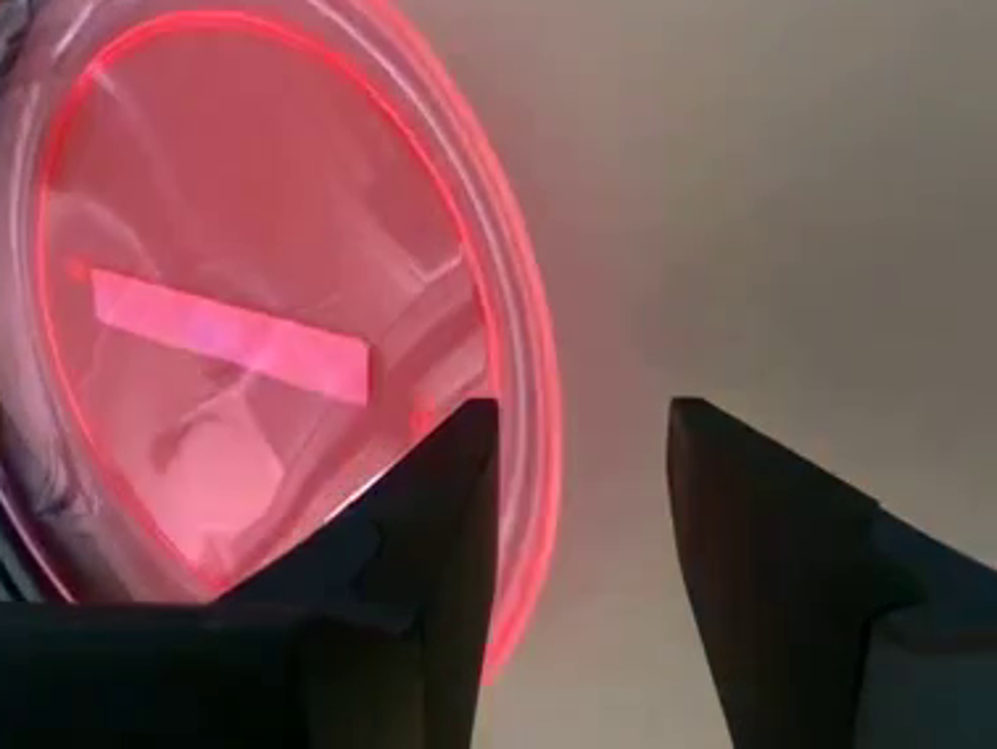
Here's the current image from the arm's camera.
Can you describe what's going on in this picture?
A pair of dark gripper fingers reaches in from the bottom, with one overlapping the edge of a translucent, pinkish-red round object that looks like a dish or lid. A flat, bright pink strip shows inside its rim. The surface to the right is plain and greyish-beige.
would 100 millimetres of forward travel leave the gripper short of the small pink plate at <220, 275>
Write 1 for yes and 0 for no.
0
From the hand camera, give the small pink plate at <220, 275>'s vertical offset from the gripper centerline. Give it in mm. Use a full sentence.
In the gripper frame, the vertical correction needed to align with the small pink plate at <220, 275> is 1 millimetre up.
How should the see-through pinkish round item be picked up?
Pinch it gently by its rim, with one finger on each side of the edge, and avoid squeezing hard.
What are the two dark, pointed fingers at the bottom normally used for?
They are normally used to grip and pick up objects by closing on them from both sides.
